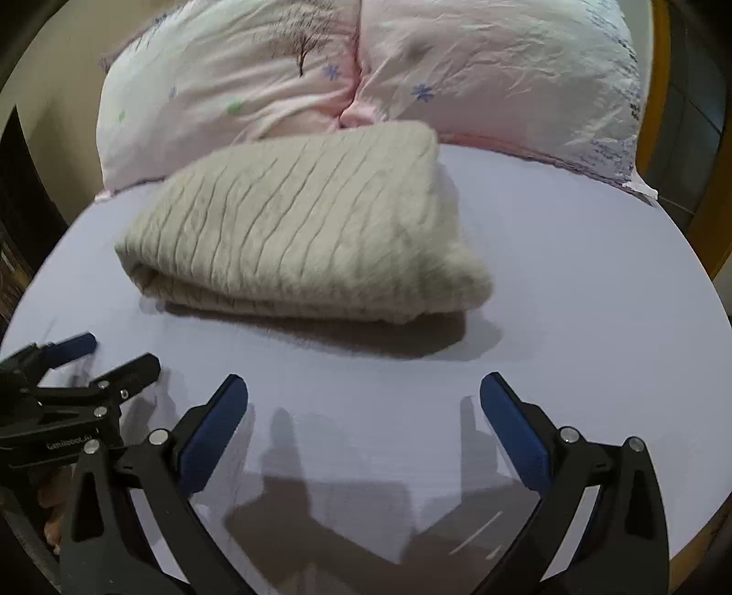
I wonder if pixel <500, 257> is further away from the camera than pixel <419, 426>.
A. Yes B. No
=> A
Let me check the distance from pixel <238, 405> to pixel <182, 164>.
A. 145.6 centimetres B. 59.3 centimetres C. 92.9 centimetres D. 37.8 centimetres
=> D
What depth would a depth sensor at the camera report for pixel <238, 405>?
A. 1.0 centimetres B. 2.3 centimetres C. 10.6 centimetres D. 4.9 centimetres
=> C
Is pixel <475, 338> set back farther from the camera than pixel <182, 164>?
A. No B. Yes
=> A
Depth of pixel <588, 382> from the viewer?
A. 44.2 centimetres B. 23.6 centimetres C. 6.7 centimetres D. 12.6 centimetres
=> D
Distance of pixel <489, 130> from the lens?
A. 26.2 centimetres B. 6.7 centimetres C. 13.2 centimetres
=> A
